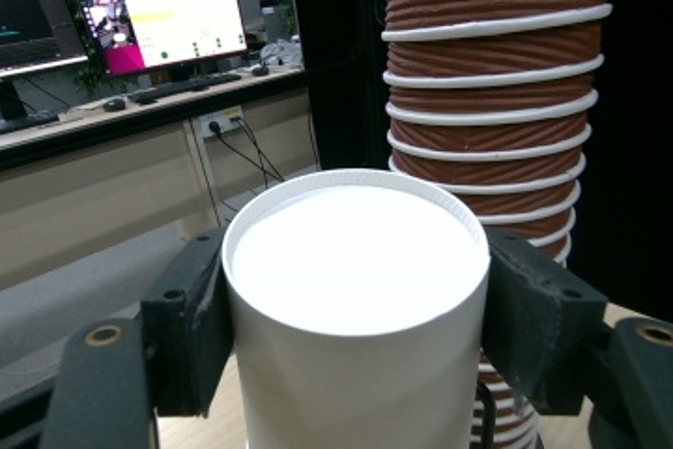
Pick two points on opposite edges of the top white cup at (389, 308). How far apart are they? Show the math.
Actual size ≈ 5.0 cm
Endpoints: (232, 308), (483, 308)
Size in pixels = 483 − 232 = 251 px
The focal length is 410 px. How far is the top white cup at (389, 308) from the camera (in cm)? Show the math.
Distance = focal length × actual size / size in pixels = 410 × 5.0 / 251 = 8.2 cm
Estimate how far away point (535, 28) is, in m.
0.14
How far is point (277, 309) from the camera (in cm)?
7.7
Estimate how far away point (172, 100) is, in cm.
139.6
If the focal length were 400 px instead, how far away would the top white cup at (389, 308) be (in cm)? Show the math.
Distance = focal length × actual size / size in pixels = 400 × 5.0 / 251 = 8.0 cm
